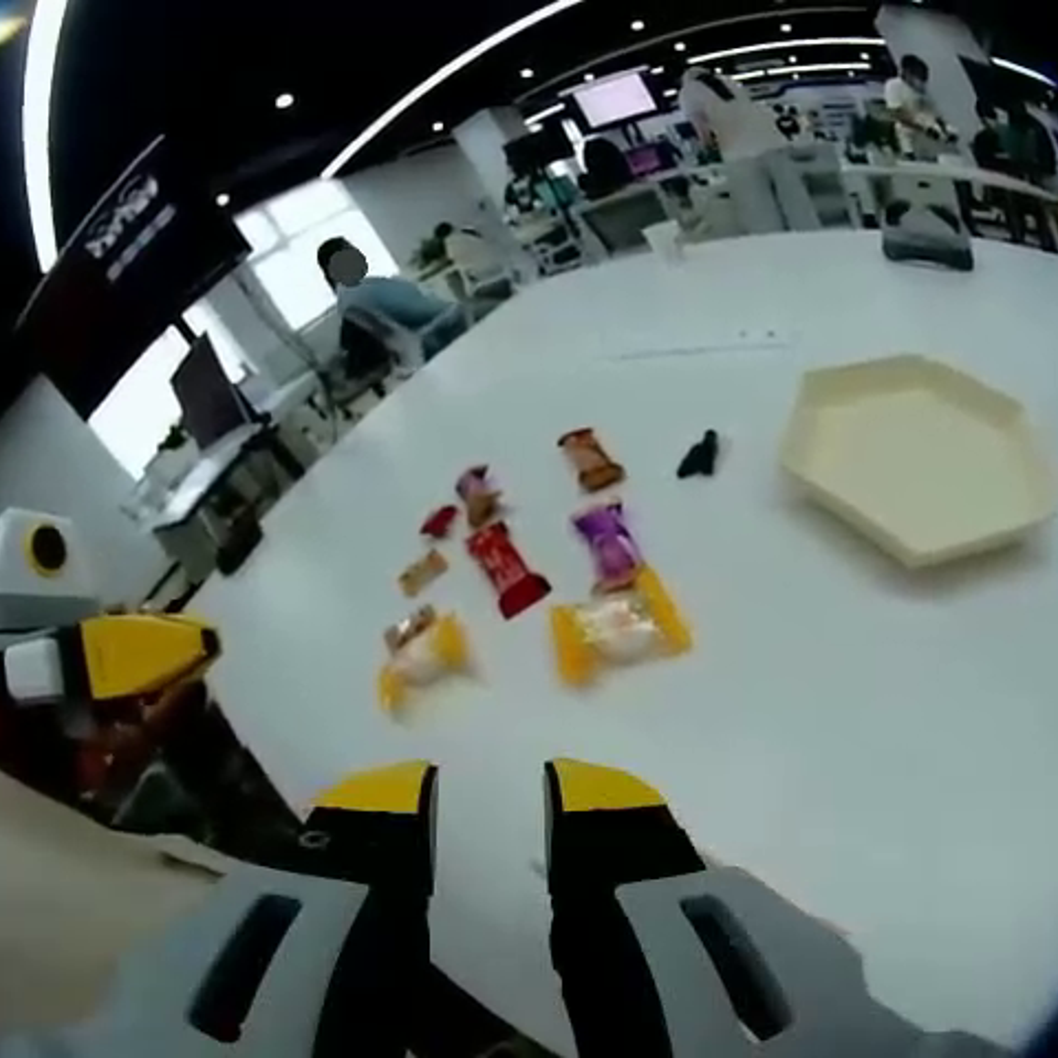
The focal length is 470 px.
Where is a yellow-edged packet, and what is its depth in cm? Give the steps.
Pixel: (627, 627)
Endpoints: (600, 596), (629, 663)
Size in the image = √((629 - 600)² + (663 - 596)²) = 73 px
Real size ≈ 4.0 cm
Distance from the camera = focal length × real size / size in the image = 470 × 4.0 / 73 = 25.8 cm
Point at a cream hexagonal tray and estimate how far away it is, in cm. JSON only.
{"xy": [862, 439], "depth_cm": 24.8}
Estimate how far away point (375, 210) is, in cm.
433.1
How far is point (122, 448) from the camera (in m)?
3.27
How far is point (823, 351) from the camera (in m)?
0.34
